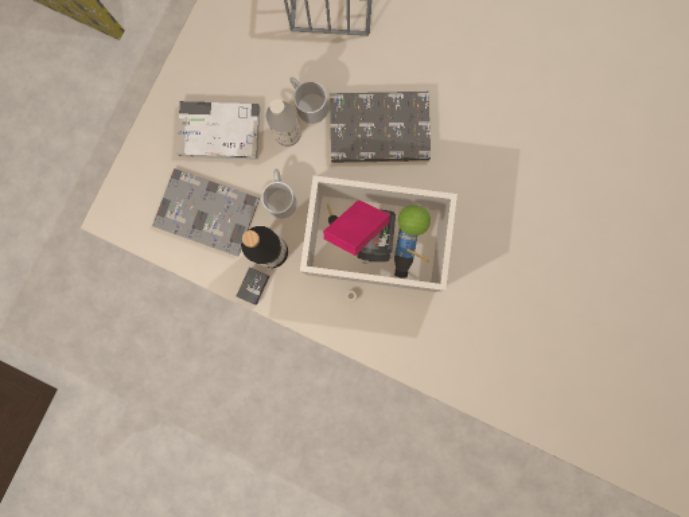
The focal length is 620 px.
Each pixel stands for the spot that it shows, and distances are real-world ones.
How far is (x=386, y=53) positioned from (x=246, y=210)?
503 millimetres

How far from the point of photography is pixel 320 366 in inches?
82.28

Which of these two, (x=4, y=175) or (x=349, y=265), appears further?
(x=4, y=175)

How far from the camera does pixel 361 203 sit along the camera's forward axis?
1296 millimetres

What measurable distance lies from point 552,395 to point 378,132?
0.72 m

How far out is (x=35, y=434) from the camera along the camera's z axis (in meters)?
2.09

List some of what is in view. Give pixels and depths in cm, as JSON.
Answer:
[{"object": "bottle", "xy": [283, 123], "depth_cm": 129.4}, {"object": "book", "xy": [206, 212], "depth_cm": 142.8}, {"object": "box", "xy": [252, 286], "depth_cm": 139.3}]

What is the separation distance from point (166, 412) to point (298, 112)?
46.92 inches

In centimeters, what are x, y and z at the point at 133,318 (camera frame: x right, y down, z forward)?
(-72.1, 20.4, 211.2)

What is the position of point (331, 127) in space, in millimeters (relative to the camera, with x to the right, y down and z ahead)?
(-30, -305, 1421)

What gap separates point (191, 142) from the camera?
1.43m

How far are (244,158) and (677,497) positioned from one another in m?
1.24

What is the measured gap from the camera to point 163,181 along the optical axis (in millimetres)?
1450

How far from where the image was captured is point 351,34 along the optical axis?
1459 millimetres

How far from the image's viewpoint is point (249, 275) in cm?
139.5

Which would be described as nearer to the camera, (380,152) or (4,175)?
(380,152)

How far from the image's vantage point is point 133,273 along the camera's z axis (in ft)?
6.97
